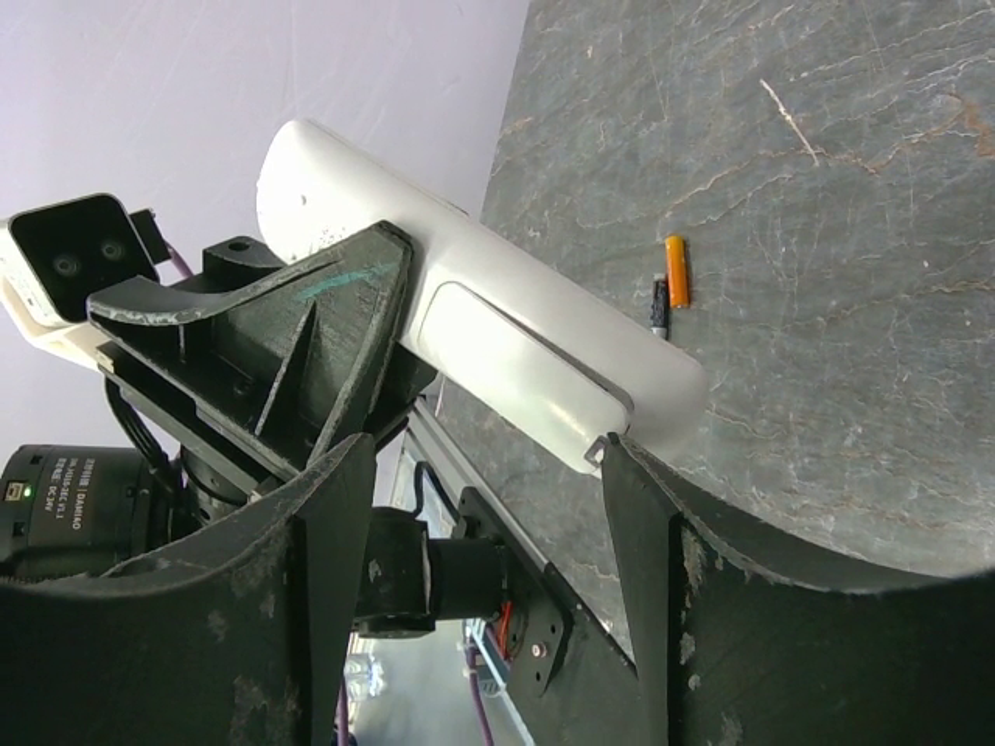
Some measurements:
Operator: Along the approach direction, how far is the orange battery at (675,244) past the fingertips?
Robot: Still 20.4 centimetres.
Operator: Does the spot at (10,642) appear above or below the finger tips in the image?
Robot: In the image, the spot at (10,642) is below the finger tips.
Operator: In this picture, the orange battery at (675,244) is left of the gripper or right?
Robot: right
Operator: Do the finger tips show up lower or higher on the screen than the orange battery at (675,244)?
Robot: The finger tips are lower in the picture.
